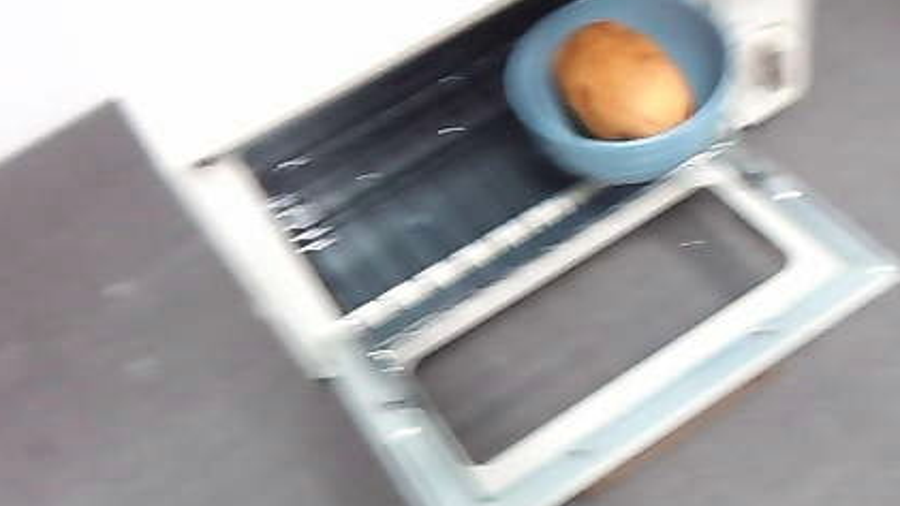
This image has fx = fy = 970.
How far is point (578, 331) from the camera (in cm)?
59.3
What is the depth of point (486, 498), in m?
0.490
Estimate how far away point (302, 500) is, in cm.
55.8
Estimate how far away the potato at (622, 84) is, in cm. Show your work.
True span ~ 7.2 cm
Edge pixels: (587, 26), (652, 134)
Span in pixels = sqrt((652 - 587)**2 + (134 - 26)**2) = 126 px
Distance = focal length * true span / span in pixels = 970 * 7.2 / 126 = 55.4 cm
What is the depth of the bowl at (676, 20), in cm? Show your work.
True span ~ 11.7 cm
Edge pixels: (535, 138), (716, 25)
Span in pixels = sqrt((716 - 535)**2 + (138 - 25)**2) = 213 px
Distance = focal length * true span / span in pixels = 970 * 11.7 / 213 = 53.3 cm
